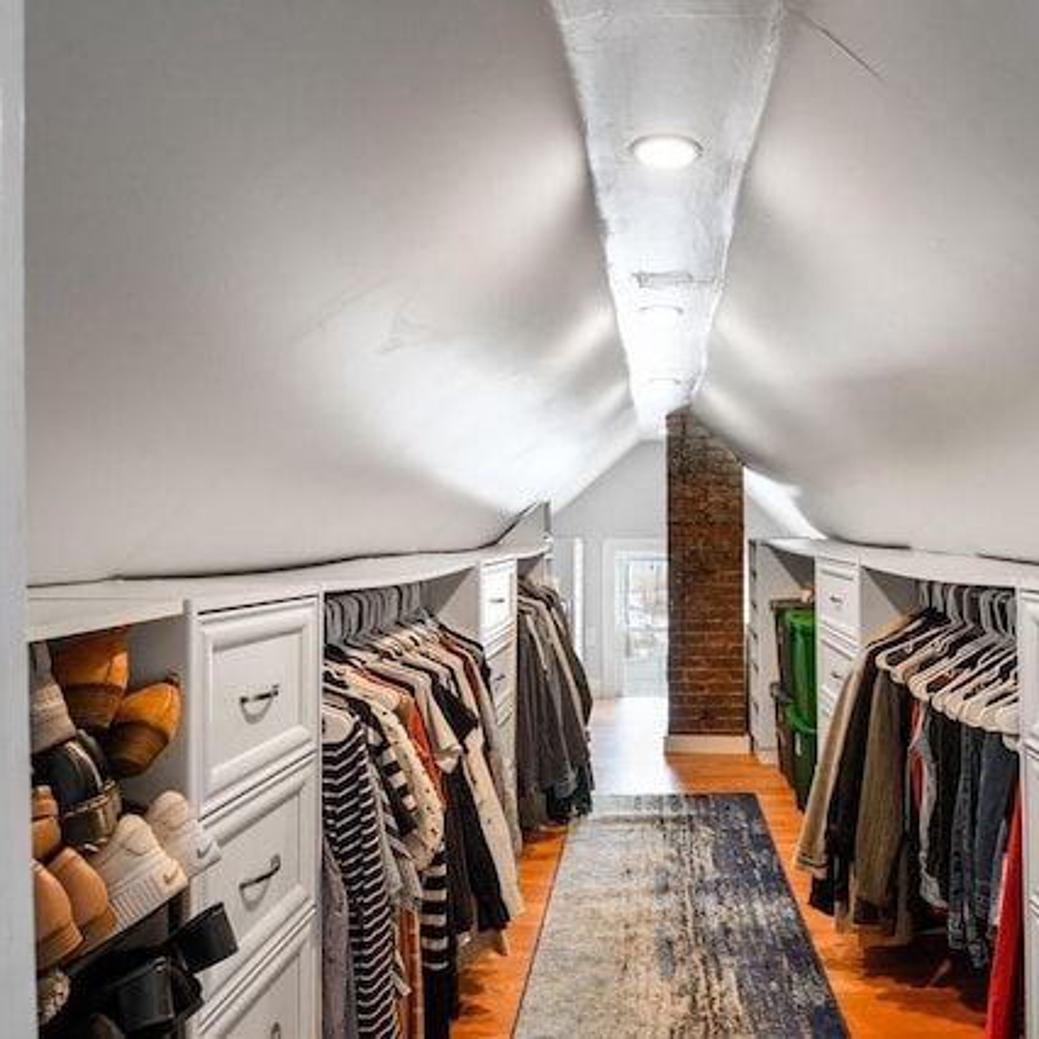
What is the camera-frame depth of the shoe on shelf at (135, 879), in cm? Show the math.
Edge pixels: (118, 821), (174, 896)
Real span across the view: about 10.8 cm
Span in the image = sqrt((174 - 118)^2 + (896 - 821)^2) = 94 px
Focal length: about 1060 px
Depth = focal length * real span / span in the image = 1060 * 10.8 / 94 = 121.8 cm
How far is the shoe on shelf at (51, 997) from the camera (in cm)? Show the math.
Edge pixels: (48, 971), (50, 1022)
Real span across the view: about 5.1 cm
Span in the image = sqrt((50 - 48)^2 + (1022 - 971)^2) = 51 px
Depth = focal length * real span / span in the image = 1060 * 5.1 / 51 = 106.0 cm
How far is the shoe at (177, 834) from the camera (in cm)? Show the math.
Edge pixels: (156, 797), (207, 869)
Real span across the view: about 11.4 cm
Span in the image = sqrt((207 - 156)^2 + (869 - 797)^2) = 88 px
Depth = focal length * real span / span in the image = 1060 * 11.4 / 88 = 137.3 cm
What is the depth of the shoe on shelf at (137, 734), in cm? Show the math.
Edge pixels: (170, 677), (119, 779)
Real span across the view: about 14.8 cm
Span in the image = sqrt((170 - 119)^2 + (779 - 677)^2) = 114 px
Depth = focal length * real span / span in the image = 1060 * 14.8 / 114 = 137.6 cm
